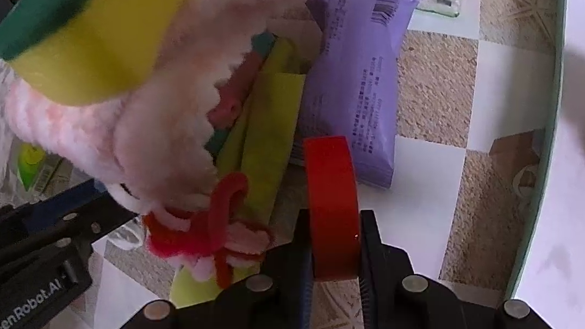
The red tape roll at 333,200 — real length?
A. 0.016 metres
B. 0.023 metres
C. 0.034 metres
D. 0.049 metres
D
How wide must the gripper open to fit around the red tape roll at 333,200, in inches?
0.6 inches
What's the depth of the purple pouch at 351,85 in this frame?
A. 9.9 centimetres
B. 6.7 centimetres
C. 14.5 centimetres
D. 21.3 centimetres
C
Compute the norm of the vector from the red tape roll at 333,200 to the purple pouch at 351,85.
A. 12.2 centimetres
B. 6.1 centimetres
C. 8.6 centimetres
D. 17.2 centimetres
B
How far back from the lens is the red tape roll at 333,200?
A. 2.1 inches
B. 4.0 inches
B
